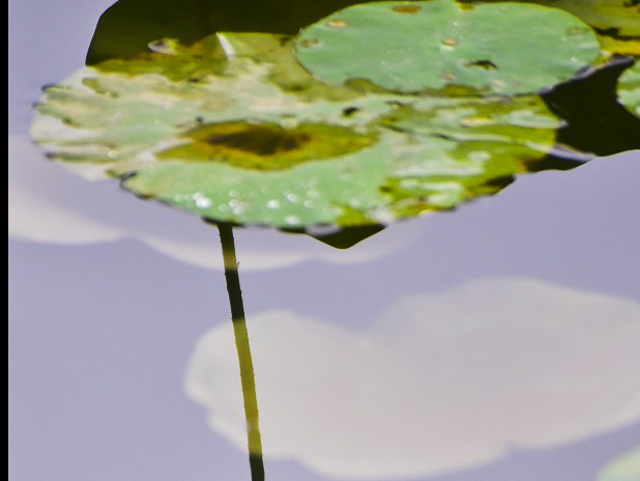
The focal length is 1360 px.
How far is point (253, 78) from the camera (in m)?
0.795
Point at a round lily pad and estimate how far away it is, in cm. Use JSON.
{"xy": [282, 136], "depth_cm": 74.4}
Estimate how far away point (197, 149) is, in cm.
74.0
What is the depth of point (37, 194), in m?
0.747
